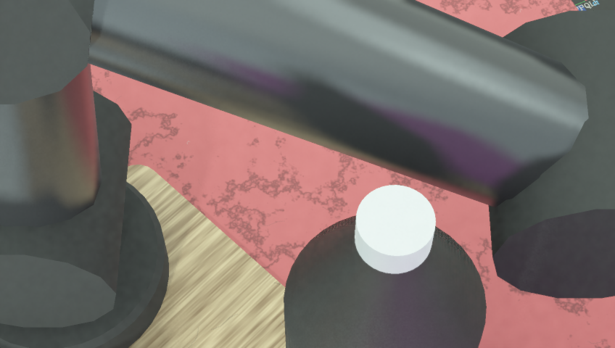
please estimate depth for point x=54, y=311
Reply in plain English.
Looking through the camera, point x=54, y=311 is about 68.7 centimeters away.
Say the depth of point x=141, y=219. Reply in plain English.
Along the camera's viewing axis, point x=141, y=219 is 76.1 centimeters out.
If I'm looking through this camera, how far away is point x=72, y=280? Reply in plain English.
Point x=72, y=280 is at a depth of 64.9 centimeters.
Estimate depth: point x=209, y=51. Reply in plain English.
The camera's distance to point x=209, y=51 comes out to 48.6 centimeters.
